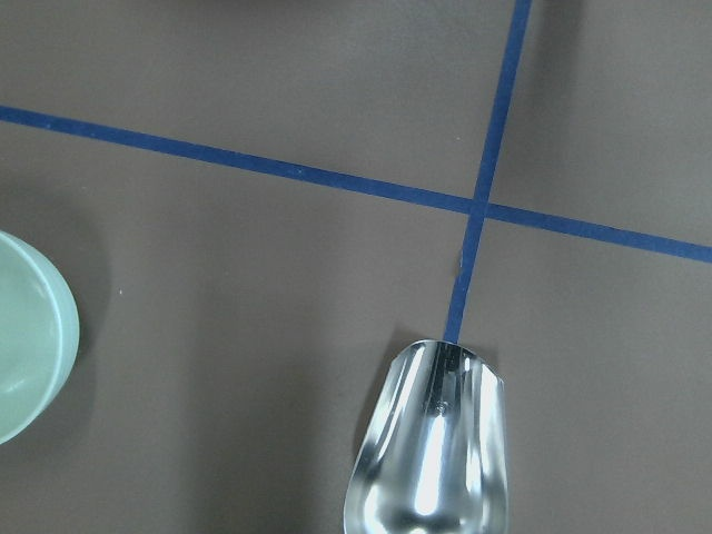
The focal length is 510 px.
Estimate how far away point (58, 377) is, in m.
0.308
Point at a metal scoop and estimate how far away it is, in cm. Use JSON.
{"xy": [428, 475], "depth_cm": 31.4}
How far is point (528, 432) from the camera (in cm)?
33.6
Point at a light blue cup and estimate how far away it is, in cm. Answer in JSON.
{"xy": [38, 308], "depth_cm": 34.1}
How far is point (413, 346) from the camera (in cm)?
33.0
